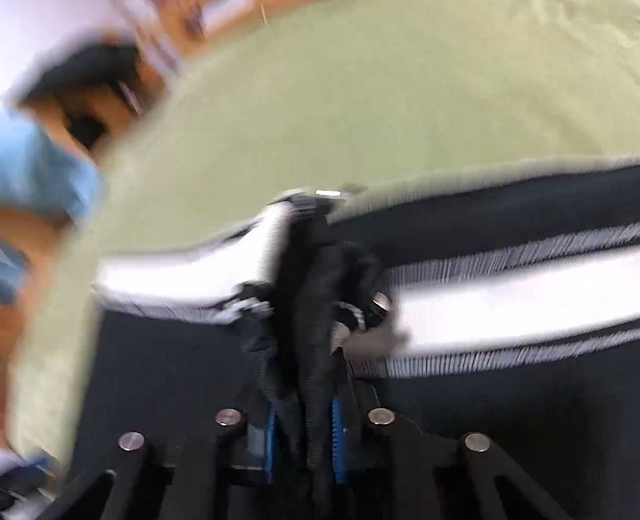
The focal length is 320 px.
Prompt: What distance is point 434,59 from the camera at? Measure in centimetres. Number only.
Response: 27.6

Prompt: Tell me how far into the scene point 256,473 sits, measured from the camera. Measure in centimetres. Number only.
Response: 6.2

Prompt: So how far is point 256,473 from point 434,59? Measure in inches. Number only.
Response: 14.6

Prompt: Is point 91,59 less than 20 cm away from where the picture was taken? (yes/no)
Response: No

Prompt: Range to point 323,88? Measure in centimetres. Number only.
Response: 34.2

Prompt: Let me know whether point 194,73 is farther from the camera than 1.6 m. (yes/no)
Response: No

